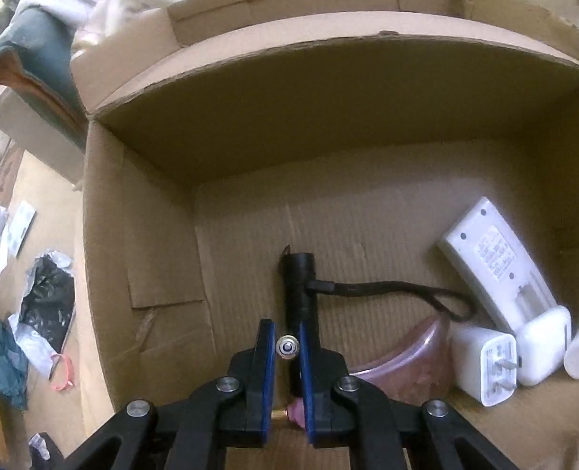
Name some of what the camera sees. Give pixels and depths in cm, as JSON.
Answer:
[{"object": "battery", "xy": [288, 346], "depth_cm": 10.7}, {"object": "flashlight", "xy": [300, 289], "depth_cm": 16.4}, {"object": "box", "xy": [138, 270], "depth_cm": 11.8}]

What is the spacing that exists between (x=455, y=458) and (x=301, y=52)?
0.13 meters

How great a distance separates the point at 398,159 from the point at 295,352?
14.6cm

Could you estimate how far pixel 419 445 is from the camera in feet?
0.19

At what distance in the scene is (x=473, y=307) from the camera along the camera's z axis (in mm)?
164

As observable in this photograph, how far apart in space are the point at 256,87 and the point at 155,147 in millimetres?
61

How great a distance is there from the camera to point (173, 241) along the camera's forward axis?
0.517 ft

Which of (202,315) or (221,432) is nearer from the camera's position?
(221,432)

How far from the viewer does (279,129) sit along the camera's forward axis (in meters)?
0.15

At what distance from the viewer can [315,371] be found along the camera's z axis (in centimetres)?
8.5

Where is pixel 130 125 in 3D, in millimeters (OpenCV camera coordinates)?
(-70, -50, 109)

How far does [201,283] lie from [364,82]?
152mm

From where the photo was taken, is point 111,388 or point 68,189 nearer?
point 111,388

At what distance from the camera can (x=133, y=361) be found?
9.8 centimetres

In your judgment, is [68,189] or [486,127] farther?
[68,189]

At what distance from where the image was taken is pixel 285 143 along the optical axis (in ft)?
0.54

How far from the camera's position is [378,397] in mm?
70

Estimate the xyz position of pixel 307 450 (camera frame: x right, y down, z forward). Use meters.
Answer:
(0.012, 0.138, 0.150)
